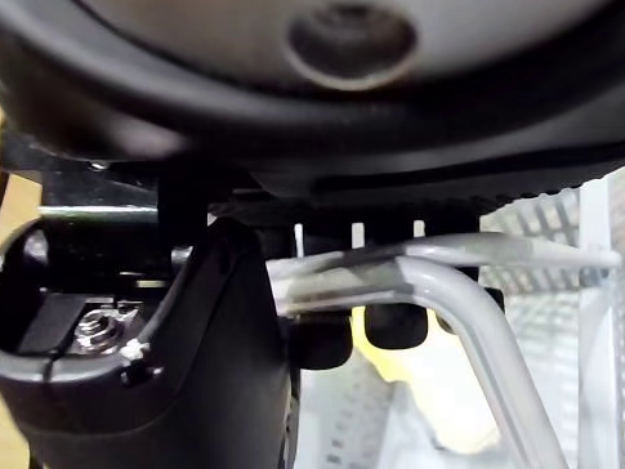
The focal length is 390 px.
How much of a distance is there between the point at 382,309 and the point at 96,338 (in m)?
0.083

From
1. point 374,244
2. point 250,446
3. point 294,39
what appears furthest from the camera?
point 374,244

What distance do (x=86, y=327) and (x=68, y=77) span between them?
3.2cm

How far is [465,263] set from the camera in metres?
0.092

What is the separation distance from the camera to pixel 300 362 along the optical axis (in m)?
0.099

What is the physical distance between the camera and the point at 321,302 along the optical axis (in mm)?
93

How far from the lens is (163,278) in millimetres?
60

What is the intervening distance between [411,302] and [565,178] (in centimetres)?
3.9

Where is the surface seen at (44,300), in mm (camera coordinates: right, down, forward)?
(-41, 10, 60)

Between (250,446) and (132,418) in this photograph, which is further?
(250,446)

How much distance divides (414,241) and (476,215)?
1.6cm

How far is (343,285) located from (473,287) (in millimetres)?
30

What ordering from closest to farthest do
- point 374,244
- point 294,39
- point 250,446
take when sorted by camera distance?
1. point 294,39
2. point 250,446
3. point 374,244

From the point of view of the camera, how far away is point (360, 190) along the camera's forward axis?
68 millimetres

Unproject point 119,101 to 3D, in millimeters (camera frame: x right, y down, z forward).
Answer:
(-23, -16, 49)

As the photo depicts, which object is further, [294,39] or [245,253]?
[245,253]

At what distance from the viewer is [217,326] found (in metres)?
0.060

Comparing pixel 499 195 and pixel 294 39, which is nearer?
pixel 294 39

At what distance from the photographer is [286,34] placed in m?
0.045

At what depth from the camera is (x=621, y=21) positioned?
4.7cm

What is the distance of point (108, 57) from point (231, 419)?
54 millimetres

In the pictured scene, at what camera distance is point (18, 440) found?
1.198ft

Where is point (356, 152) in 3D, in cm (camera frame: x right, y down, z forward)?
(0.6, -1.1, 5.5)
